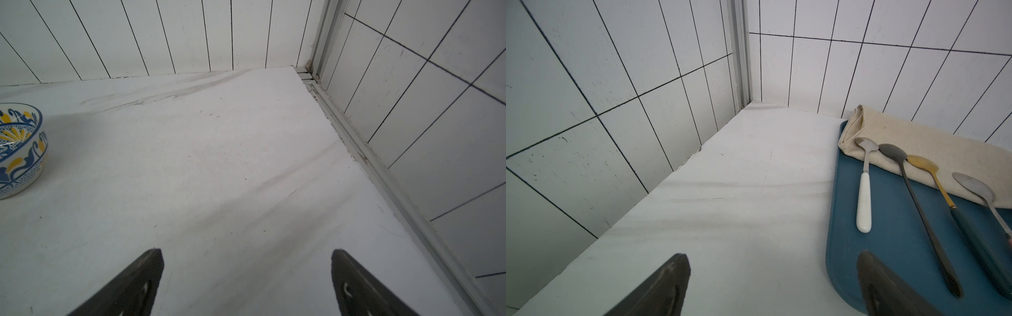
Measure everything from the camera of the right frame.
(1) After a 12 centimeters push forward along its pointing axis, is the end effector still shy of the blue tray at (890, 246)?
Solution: No.
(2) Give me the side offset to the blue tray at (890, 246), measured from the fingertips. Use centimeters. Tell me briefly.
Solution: Measured left/right from the fingertips, the blue tray at (890, 246) sits 13.6 centimeters to the right.
